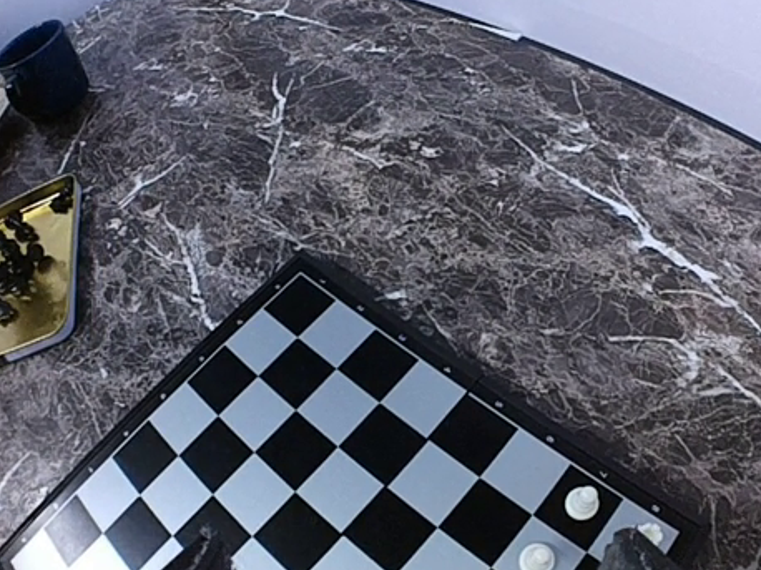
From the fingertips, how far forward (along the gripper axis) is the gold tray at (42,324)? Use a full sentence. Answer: The fingertips would draw level with the gold tray at (42,324) after a forward move of 9.7 in.
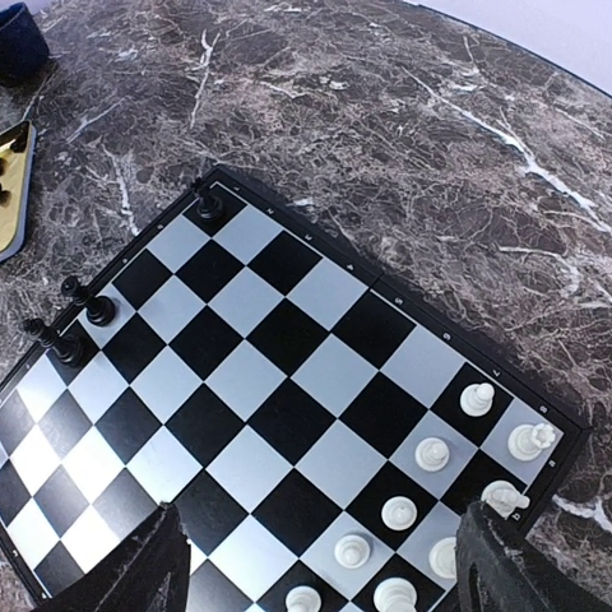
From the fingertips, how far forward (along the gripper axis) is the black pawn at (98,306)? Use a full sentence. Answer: The fingertips would draw level with the black pawn at (98,306) after a forward move of 6.0 in.
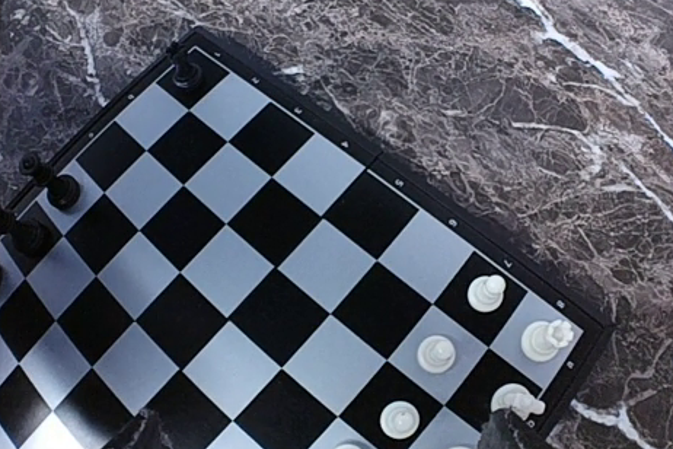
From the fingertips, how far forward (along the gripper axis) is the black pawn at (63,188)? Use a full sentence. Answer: The fingertips would draw level with the black pawn at (63,188) after a forward move of 6.0 in.
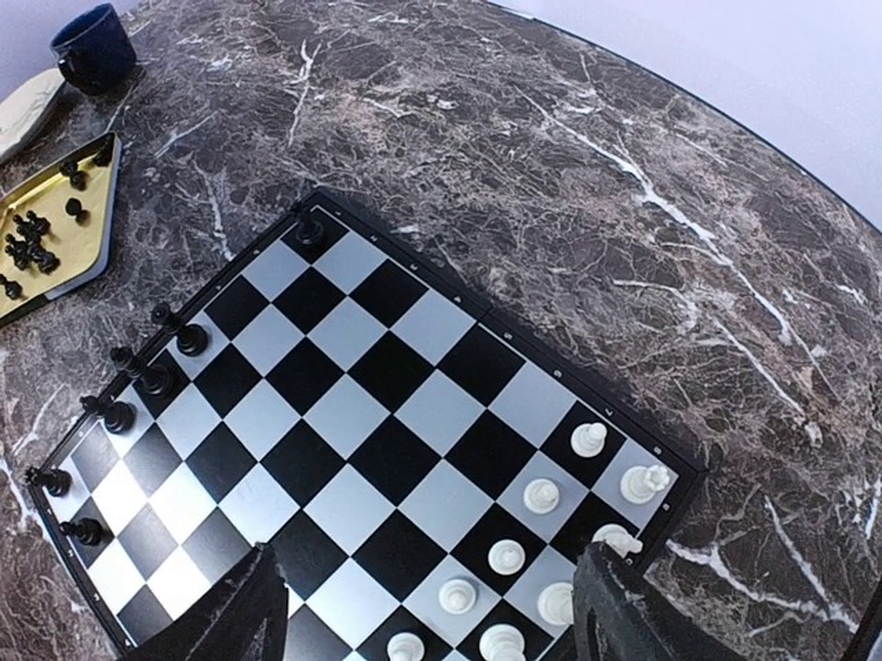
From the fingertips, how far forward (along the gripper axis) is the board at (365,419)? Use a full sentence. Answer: The fingertips would draw level with the board at (365,419) after a forward move of 4.8 in.
